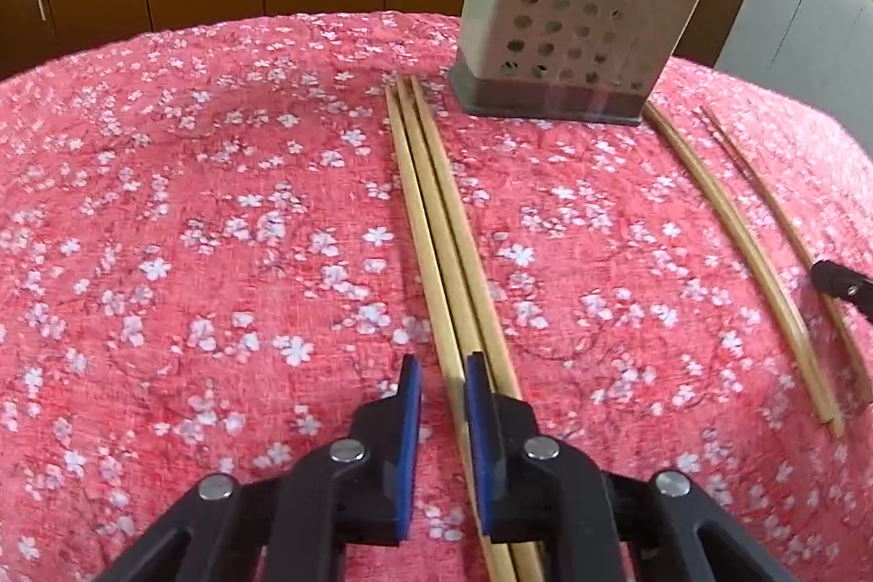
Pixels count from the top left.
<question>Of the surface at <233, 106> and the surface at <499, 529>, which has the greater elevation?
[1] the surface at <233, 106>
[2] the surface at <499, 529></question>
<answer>[2]</answer>
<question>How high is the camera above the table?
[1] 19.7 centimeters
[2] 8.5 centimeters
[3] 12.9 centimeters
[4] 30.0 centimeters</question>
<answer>[3]</answer>
